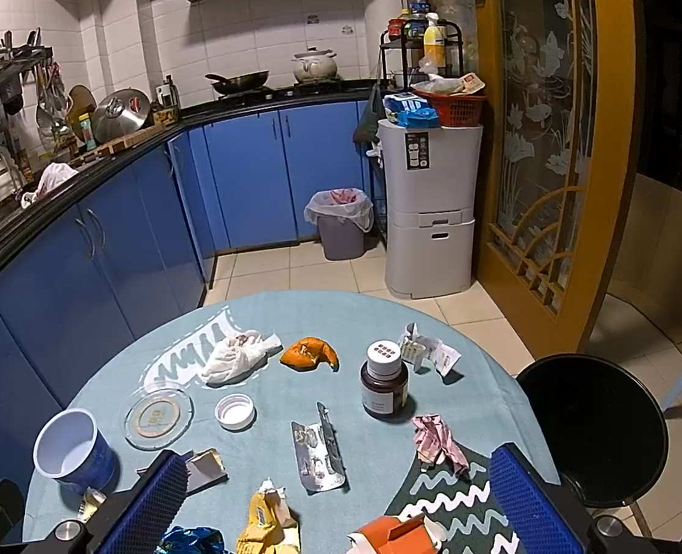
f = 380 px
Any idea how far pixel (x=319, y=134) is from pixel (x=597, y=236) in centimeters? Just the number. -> 133.9
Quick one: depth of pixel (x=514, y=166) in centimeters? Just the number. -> 118.1
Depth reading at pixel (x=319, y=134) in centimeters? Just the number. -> 175.2
